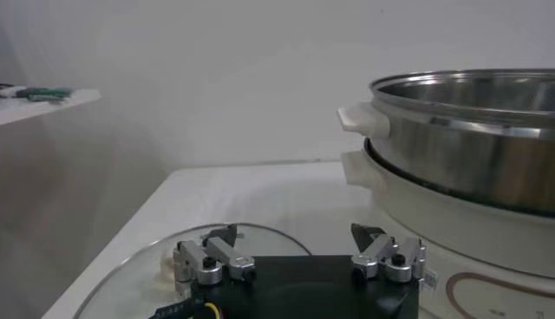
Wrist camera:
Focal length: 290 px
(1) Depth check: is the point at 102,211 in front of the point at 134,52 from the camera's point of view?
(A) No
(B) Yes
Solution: A
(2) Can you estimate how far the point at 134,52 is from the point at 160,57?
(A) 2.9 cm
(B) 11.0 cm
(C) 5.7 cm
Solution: C
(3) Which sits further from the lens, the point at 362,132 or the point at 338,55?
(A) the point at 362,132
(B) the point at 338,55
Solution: B
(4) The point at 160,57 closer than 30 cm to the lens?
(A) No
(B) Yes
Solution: A
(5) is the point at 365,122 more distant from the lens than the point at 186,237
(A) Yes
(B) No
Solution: B
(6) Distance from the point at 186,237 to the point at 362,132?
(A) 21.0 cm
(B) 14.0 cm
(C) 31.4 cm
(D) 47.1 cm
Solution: C
